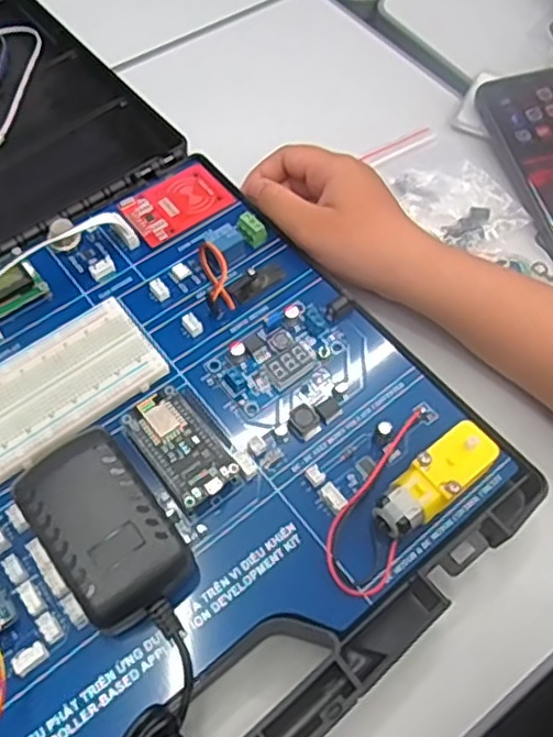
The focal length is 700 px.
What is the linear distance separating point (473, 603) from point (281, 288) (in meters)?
0.187

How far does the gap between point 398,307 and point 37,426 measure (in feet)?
0.660

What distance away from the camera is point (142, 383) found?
1.167ft

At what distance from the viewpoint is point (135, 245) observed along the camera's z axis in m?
0.404

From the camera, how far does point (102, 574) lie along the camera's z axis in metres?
0.287

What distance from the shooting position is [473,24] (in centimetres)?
56.4

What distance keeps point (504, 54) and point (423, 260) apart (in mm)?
282

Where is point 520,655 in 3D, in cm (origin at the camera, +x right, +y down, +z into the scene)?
(11.2, 13.0, 34.0)

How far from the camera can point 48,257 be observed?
1.303ft

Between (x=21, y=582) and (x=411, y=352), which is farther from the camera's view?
(x=411, y=352)

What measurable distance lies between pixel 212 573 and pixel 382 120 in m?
0.362

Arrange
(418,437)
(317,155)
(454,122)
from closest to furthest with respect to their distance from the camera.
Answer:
(418,437)
(317,155)
(454,122)

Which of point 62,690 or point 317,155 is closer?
point 62,690

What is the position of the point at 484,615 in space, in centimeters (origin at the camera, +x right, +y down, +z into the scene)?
(9.8, 11.6, 34.9)

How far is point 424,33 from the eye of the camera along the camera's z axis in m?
0.565

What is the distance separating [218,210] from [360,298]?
4.08 inches

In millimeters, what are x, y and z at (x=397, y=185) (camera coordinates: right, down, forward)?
(83, -129, 476)

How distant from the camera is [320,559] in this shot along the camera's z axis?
1.063 ft

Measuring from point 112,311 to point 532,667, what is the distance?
0.267 meters

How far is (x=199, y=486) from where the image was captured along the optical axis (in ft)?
1.061

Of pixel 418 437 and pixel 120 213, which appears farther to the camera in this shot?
pixel 120 213

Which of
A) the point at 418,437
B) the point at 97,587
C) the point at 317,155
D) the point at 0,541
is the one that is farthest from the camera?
the point at 317,155

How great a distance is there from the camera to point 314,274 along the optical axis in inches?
15.79
